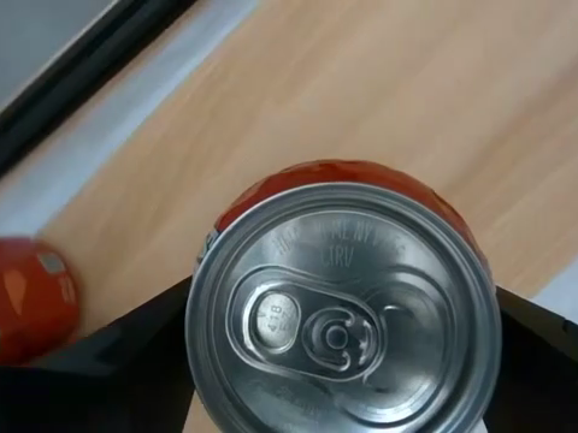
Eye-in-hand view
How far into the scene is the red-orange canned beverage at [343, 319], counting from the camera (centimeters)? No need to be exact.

7

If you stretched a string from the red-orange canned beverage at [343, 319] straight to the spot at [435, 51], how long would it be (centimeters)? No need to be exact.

16

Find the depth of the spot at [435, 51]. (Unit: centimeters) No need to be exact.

19

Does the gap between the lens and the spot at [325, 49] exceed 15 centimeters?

Yes

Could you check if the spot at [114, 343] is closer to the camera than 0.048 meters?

No

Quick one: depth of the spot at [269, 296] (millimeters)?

76

